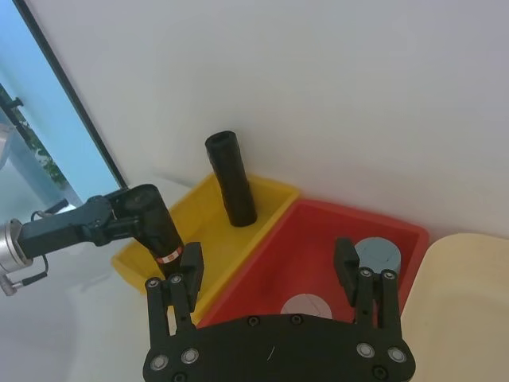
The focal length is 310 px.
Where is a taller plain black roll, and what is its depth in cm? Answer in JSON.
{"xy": [221, 145], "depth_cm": 43.3}
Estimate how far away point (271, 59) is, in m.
0.373
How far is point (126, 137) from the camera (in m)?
0.725
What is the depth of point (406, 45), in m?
0.281
